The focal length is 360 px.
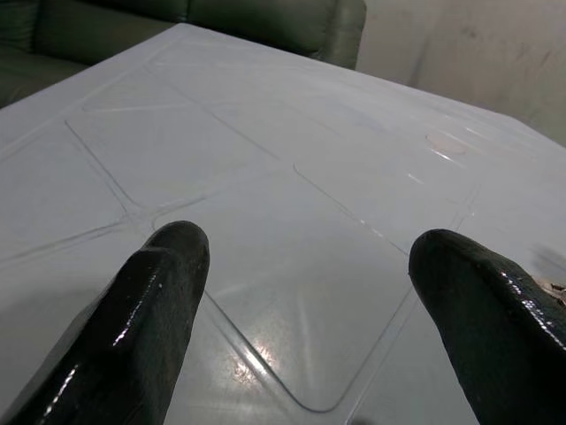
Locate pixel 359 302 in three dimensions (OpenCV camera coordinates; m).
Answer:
(0.030, 0.037, 0.150)

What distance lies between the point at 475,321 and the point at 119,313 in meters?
0.069

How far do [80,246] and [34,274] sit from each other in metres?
0.019

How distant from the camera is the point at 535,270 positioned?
0.216 metres

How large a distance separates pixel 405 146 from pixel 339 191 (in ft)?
0.567

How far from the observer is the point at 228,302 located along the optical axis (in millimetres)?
131

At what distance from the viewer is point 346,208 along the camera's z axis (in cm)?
21.6

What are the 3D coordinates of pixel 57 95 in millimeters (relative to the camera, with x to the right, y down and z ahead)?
(-155, -81, 241)

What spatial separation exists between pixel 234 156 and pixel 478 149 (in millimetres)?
359

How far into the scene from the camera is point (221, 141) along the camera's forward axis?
0.250m

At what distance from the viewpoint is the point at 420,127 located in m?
0.467

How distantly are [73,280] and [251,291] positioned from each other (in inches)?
2.41

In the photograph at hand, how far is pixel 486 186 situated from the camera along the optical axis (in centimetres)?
33.2

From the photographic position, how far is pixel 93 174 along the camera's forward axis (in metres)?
0.173

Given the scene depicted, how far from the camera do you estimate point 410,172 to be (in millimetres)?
306

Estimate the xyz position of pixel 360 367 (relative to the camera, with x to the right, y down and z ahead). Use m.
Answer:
(0.025, 0.052, 0.122)

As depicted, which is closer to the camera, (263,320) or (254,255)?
(263,320)

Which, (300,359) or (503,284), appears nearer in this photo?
(503,284)

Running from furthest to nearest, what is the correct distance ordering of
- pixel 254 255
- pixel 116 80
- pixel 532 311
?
pixel 116 80
pixel 254 255
pixel 532 311

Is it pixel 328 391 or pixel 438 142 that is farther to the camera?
pixel 438 142

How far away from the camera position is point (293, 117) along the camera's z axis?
350mm

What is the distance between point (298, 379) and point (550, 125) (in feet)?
3.674

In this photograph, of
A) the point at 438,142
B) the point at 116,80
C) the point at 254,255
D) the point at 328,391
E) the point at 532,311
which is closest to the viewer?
the point at 532,311
